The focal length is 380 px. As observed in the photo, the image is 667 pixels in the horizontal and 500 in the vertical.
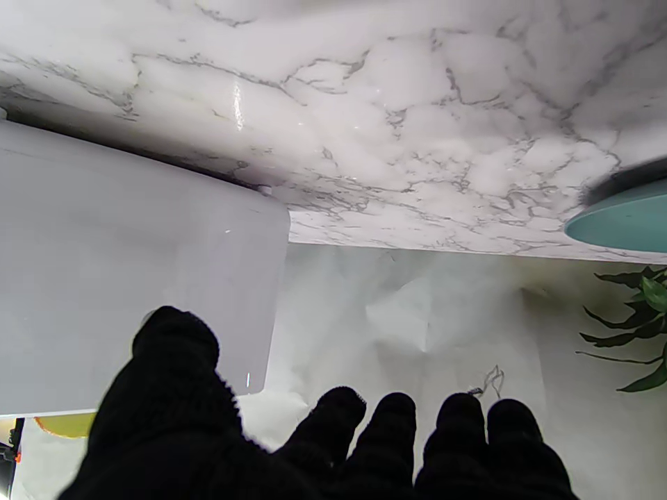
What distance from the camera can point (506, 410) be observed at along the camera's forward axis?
121mm

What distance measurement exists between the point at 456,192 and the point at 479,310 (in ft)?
1.931

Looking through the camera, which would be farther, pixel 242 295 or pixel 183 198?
pixel 242 295

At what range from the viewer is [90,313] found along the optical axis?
0.224m

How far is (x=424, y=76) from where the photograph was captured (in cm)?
14.1

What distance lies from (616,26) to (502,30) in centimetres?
3.1

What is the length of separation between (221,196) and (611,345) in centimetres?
74.0

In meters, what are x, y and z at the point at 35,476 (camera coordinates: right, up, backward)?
(-0.715, -0.544, -0.928)

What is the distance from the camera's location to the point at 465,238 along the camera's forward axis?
16.94 inches

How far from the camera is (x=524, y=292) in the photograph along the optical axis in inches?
29.73

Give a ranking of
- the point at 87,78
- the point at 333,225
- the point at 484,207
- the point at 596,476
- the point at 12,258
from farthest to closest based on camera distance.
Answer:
the point at 596,476, the point at 333,225, the point at 484,207, the point at 12,258, the point at 87,78

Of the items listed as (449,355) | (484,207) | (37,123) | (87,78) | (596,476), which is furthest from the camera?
(449,355)

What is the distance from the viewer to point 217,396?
70 mm

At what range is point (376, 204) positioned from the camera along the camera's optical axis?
1.093ft

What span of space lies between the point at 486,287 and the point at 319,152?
667 millimetres

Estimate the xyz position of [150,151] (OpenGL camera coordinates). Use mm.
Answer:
(-121, 66, -265)

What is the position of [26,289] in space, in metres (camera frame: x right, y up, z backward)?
(-0.161, -0.021, -0.208)

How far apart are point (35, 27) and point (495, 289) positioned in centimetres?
79.7

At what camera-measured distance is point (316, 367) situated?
0.900 metres

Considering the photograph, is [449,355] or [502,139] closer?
[502,139]

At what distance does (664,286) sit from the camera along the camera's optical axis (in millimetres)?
661

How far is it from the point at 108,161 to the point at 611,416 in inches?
31.79

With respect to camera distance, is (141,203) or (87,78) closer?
(87,78)
